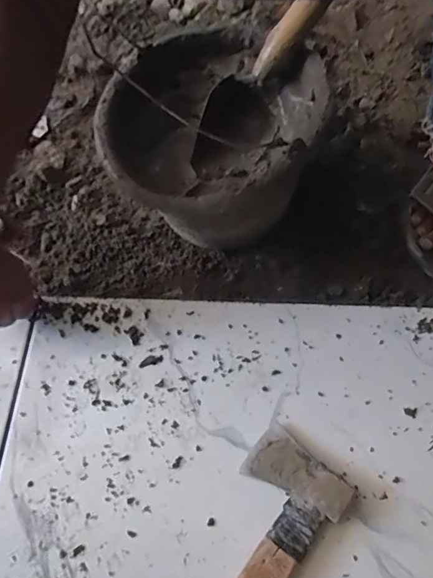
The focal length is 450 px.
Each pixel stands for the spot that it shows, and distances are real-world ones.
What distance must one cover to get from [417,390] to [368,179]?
28.9 centimetres

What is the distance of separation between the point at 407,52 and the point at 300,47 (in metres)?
0.301

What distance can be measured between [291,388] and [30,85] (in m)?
0.334

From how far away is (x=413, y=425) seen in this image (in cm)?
41.9

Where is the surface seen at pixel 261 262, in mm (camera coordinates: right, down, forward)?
(60, -31, 553)

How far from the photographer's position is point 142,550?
0.396 m

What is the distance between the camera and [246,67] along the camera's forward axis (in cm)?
52.5

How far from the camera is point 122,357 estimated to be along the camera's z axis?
1.576 ft

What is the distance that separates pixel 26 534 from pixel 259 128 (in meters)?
0.478

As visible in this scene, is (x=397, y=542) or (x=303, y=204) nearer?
(x=397, y=542)

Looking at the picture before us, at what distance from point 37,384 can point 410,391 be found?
0.383 m

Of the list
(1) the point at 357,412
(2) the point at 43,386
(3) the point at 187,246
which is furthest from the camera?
(3) the point at 187,246

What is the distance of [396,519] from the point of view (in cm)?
38.2

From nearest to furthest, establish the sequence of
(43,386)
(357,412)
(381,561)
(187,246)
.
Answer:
1. (381,561)
2. (357,412)
3. (43,386)
4. (187,246)

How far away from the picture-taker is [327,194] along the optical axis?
57.5cm

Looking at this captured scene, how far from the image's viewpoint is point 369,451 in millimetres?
412

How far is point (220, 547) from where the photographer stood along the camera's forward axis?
15.33 inches

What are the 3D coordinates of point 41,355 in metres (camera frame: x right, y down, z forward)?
(-0.179, 0.072, 0.488)

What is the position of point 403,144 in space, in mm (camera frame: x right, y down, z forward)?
(259, -196, 600)

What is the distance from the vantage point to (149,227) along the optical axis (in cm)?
58.7

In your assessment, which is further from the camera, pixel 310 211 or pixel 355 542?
pixel 310 211

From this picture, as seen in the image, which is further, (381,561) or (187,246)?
(187,246)
